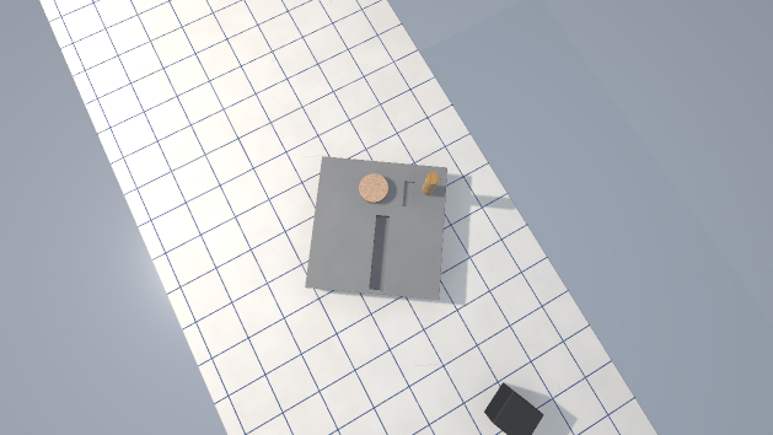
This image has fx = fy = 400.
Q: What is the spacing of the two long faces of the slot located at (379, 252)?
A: 0.7 inches
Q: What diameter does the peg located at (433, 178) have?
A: 0.6 inches
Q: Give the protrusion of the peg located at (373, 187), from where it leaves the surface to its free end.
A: 0.4 inches
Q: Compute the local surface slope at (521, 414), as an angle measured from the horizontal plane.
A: 0°
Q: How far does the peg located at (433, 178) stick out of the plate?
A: 2.6 inches
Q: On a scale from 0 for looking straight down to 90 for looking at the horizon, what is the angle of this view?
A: 9°
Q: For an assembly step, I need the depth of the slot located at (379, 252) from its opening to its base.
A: 0.5 inches
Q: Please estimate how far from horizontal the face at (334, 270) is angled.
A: 0°
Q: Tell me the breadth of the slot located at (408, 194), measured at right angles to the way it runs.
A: 0.6 inches
